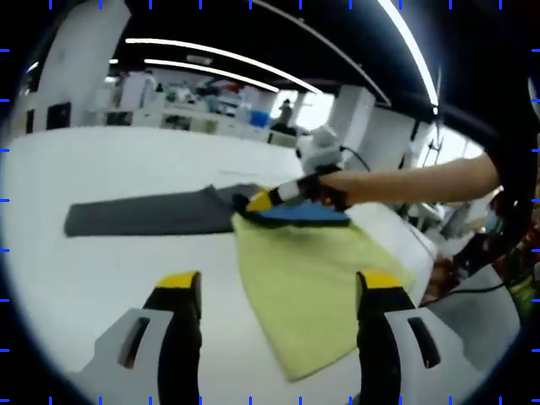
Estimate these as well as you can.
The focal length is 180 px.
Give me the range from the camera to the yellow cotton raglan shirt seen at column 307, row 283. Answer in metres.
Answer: 0.2 metres
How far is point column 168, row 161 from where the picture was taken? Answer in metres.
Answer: 0.5 metres
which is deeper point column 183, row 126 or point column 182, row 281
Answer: point column 183, row 126
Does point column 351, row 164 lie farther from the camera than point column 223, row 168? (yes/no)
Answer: yes
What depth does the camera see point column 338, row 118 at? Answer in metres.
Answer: 4.1 metres
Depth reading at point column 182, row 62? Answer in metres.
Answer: 4.0 metres
